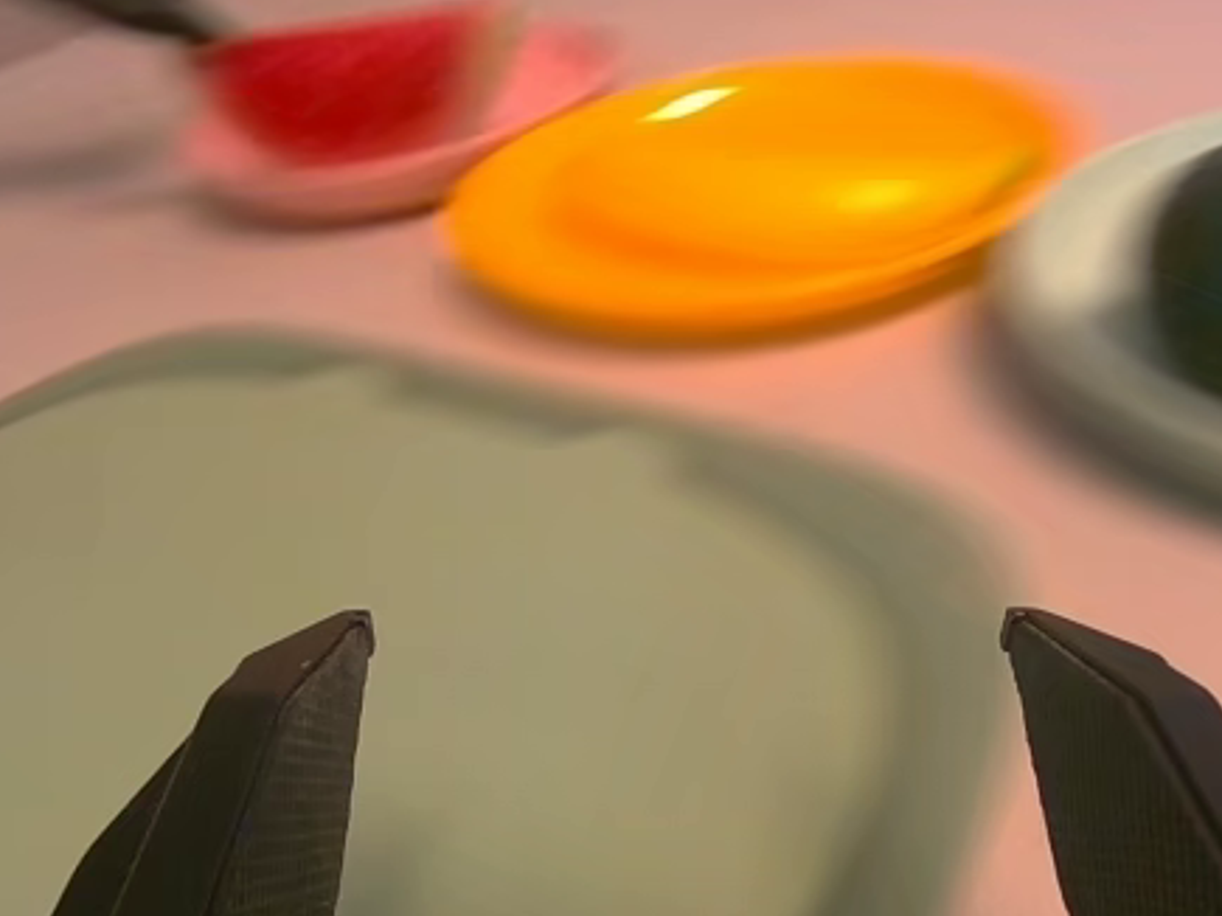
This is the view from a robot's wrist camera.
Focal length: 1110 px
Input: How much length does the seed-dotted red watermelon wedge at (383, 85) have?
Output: ~11.3 centimeters
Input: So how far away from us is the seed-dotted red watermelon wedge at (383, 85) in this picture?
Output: ~41.9 centimeters
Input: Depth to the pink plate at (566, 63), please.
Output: ~46.2 centimeters
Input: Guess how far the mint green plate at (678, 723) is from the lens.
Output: ~21.0 centimeters
